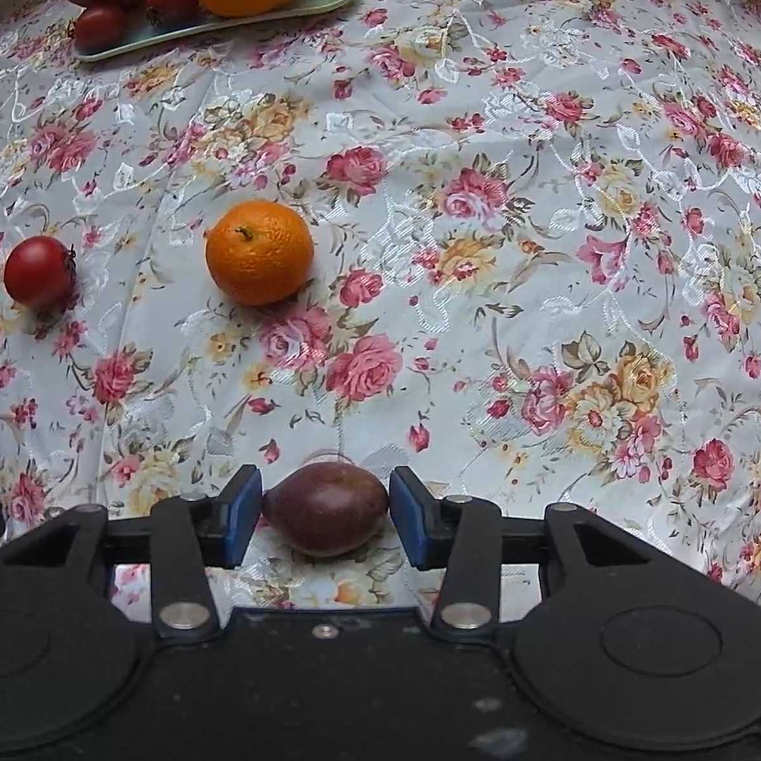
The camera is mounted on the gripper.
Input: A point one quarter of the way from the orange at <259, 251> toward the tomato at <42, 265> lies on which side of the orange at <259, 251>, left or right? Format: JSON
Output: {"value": "left"}
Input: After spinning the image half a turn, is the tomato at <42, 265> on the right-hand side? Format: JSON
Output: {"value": "yes"}
